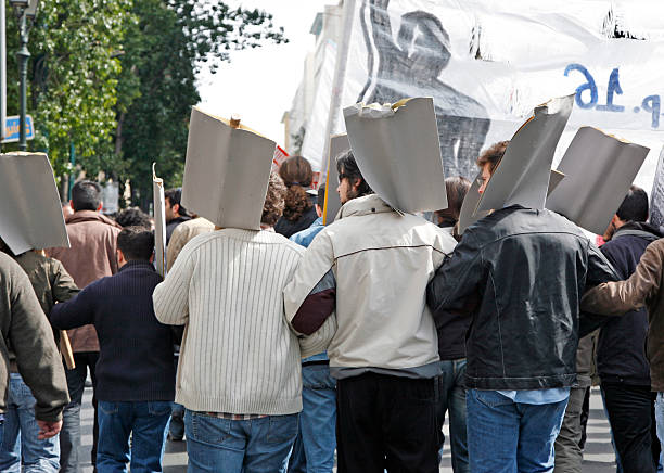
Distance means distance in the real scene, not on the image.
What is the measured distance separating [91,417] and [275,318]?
5664mm

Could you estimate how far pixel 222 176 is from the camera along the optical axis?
384 centimetres

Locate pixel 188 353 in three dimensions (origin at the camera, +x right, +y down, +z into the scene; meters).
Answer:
(-0.57, 0.46, 3.87)

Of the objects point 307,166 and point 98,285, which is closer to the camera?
point 98,285

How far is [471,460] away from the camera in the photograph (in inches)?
153

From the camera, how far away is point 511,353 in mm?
3691

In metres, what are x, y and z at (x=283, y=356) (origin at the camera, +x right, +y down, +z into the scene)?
(-0.19, 0.47, 3.86)

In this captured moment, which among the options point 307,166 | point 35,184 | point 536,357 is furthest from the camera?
point 307,166

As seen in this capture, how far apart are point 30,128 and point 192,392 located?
43.3 feet

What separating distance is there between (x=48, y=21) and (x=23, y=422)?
1587 cm

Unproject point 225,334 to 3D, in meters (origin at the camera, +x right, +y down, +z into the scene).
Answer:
(-0.42, 0.38, 3.80)

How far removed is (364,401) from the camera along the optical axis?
12.7 ft

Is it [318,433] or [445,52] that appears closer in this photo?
[318,433]

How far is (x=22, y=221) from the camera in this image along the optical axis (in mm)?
4672

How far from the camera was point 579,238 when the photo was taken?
3818 mm

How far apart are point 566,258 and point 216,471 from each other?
1.59 meters

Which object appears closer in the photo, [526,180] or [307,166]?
[526,180]

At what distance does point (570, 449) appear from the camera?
5.48 m

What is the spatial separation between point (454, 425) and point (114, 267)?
2651mm

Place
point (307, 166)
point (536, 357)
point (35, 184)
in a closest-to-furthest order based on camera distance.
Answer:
point (536, 357) < point (35, 184) < point (307, 166)

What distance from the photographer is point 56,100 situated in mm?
20125

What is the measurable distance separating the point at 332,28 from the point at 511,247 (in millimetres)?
11729

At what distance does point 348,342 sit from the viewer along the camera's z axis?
3.88 m
